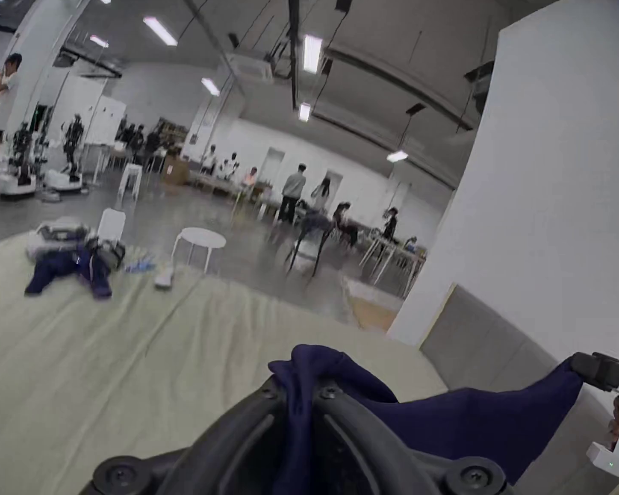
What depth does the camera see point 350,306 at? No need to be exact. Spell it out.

Two hundred seventy-six centimetres

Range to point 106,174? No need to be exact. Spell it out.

Four hundred sixty-two centimetres

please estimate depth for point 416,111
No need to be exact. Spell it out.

Seven hundred twenty-nine centimetres

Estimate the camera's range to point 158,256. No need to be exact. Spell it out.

Ninety-five centimetres

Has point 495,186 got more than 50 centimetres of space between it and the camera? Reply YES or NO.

YES

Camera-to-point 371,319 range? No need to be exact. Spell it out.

Two hundred fifty-four centimetres

